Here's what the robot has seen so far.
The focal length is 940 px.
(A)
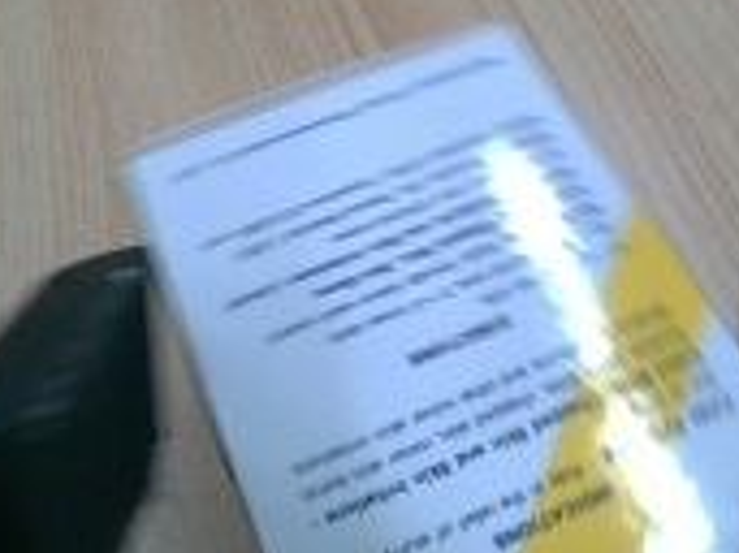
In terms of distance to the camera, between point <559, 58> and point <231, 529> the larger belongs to point <559, 58>.
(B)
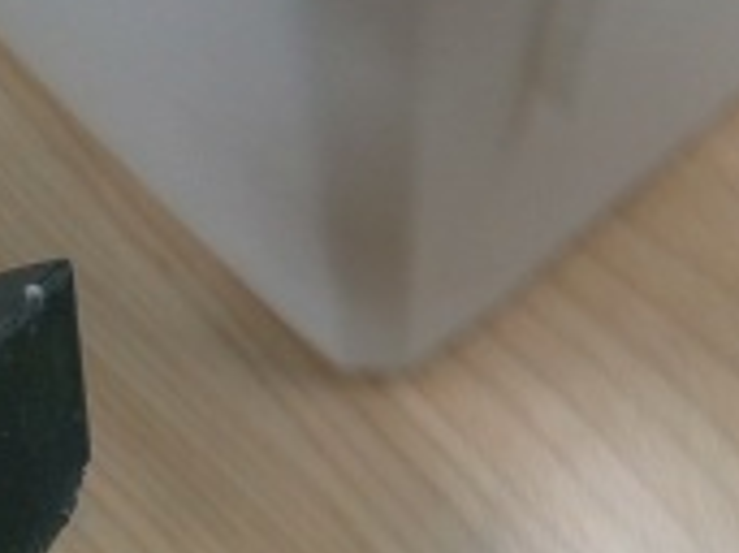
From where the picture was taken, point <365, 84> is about 105 mm away.
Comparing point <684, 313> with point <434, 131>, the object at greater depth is point <684, 313>.
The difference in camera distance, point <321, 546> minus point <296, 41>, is 58 mm.
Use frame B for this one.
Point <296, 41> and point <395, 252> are 42 mm apart.
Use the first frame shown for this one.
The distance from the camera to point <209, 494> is 129 mm.
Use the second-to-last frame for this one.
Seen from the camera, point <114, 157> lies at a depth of 160 mm.
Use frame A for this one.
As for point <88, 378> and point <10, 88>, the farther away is point <10, 88>.
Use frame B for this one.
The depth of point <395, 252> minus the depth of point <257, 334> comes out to -46 mm.
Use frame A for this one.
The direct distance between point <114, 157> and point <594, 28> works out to 86 mm.
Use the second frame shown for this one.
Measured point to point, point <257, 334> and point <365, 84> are 85 mm apart.
